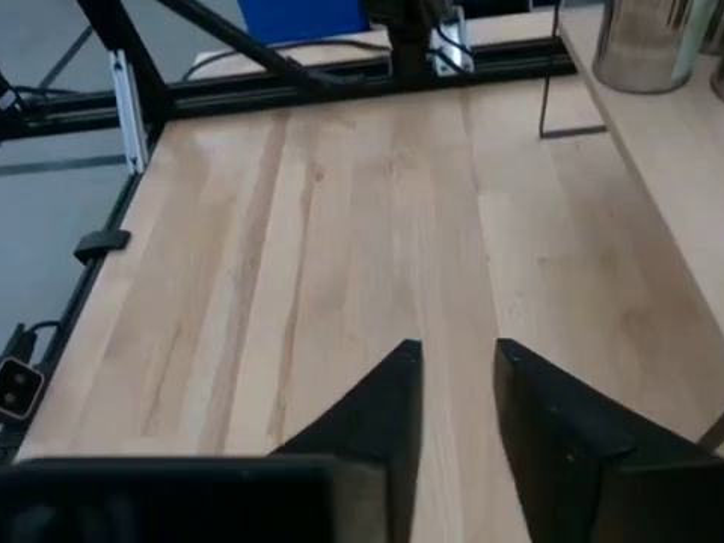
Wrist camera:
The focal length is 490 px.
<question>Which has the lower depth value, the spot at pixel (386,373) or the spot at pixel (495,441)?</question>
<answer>That would be the spot at pixel (386,373).</answer>
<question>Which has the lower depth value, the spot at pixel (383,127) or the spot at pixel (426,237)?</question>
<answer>That would be the spot at pixel (426,237).</answer>
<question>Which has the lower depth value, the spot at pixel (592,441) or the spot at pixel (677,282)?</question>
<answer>That would be the spot at pixel (592,441).</answer>
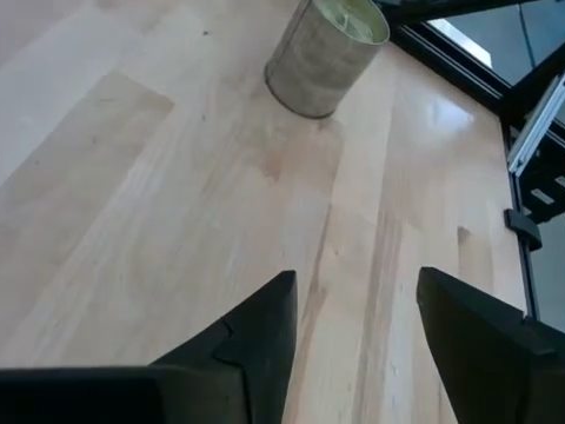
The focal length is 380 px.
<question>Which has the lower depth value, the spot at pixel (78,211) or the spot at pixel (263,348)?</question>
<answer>That would be the spot at pixel (263,348).</answer>
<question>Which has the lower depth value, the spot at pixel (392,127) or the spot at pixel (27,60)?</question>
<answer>That would be the spot at pixel (27,60).</answer>
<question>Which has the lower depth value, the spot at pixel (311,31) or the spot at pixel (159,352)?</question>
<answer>That would be the spot at pixel (159,352).</answer>
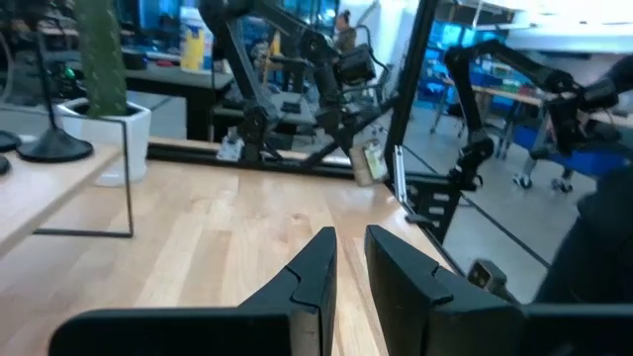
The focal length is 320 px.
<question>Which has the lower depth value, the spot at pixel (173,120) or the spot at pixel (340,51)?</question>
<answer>That would be the spot at pixel (340,51).</answer>
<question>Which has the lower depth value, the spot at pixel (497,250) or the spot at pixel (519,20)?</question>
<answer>That would be the spot at pixel (497,250).</answer>
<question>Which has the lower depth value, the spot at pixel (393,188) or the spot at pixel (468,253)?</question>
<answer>That would be the spot at pixel (393,188).</answer>
